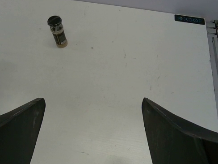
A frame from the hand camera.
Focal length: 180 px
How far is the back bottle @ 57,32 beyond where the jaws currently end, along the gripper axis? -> Around 0.364 meters to go.
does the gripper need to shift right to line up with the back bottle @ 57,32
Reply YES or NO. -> NO
